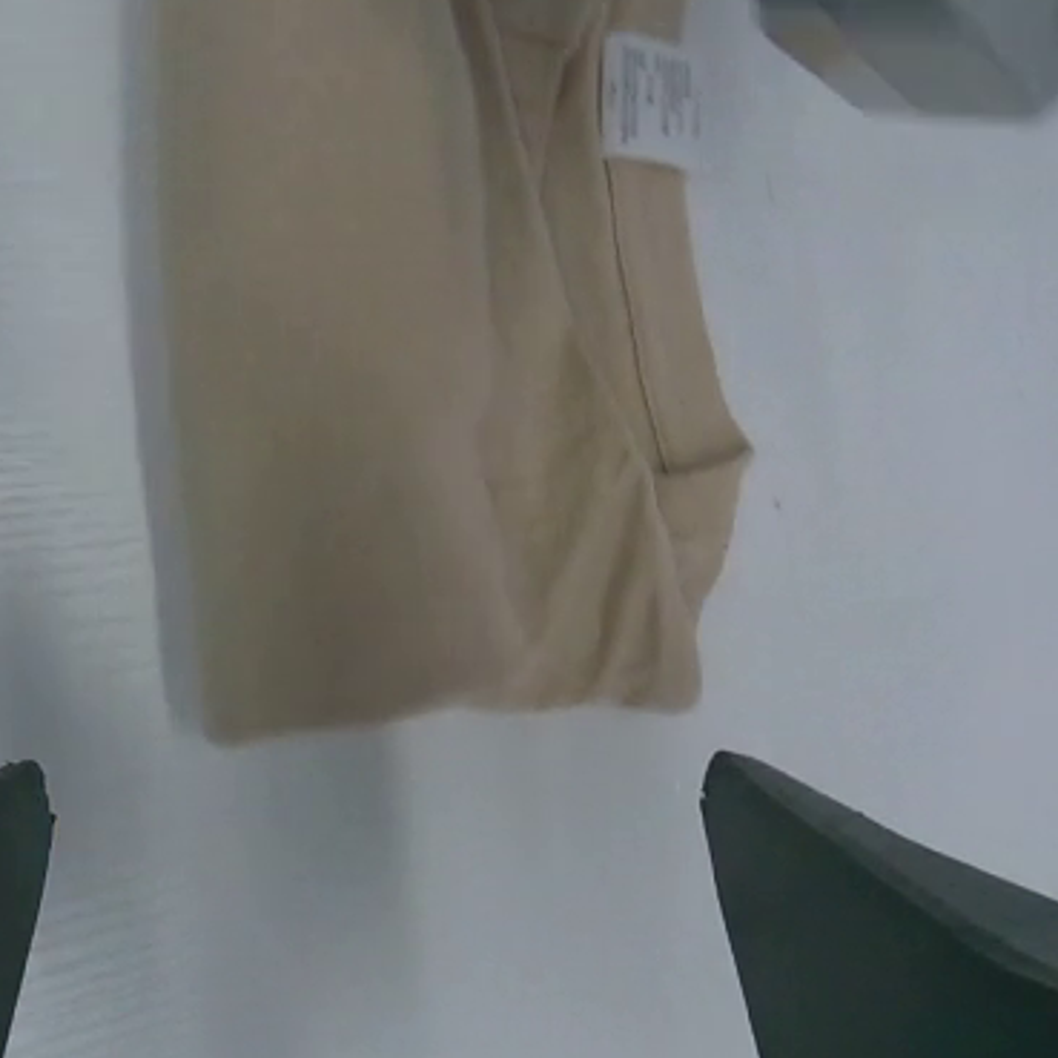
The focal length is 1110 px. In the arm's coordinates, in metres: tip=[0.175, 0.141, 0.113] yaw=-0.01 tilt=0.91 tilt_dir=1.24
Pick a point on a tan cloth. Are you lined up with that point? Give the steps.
Tan cloth: at (460, 445)
Where the gripper would land if lowered vertically: (214, 713)
Gap right in the picture ≈ 0.056 m
Gap up in the picture ≈ 0.061 m
Picture right, in the arm's axes = (cos(yaw), sin(yaw)) = (cos(-0.01), sin(-0.01)) = (1.000, -0.010)
Picture up, in the arm's axes = (-sin(yaw), cos(yaw)) = (0.010, 1.000)
Move = gap right × picture right + gap up × picture up = 0.056 × (1.000, -0.010) + 0.061 × (0.010, 1.000) = (0.057, 0.060) m
New position = tip + move = (0.175, 0.141) + (0.057, 0.060) = (0.232, 0.201) m
Distance to move = √(0.057² + 0.060²) = 0.083 m
Lined up (within 0.02 m)? 0.083 ≥ 0.02, so no
